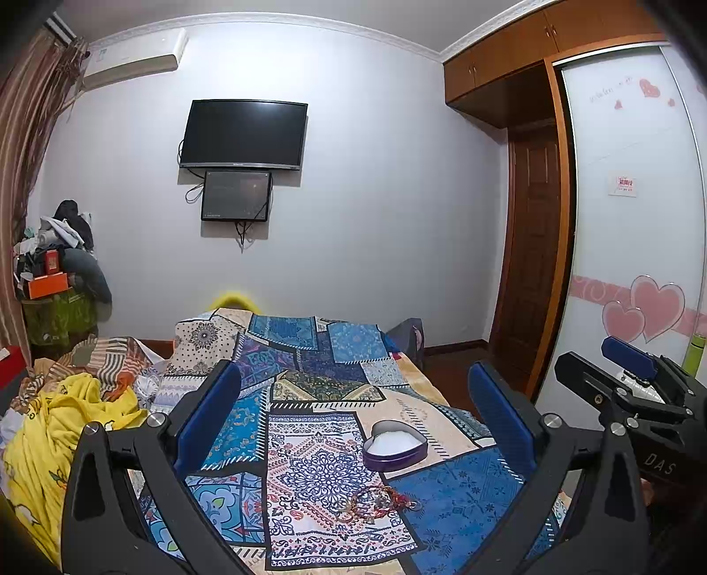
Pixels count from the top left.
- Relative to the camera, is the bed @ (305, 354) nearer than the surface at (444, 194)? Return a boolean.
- true
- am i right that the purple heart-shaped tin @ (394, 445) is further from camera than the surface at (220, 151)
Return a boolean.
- false
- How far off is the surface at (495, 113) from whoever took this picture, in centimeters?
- roughly 165.4 centimeters
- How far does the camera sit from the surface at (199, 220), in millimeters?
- roughly 1380 millimeters
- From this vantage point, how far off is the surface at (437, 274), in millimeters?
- roughly 1984 millimeters
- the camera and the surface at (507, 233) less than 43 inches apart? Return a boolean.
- false
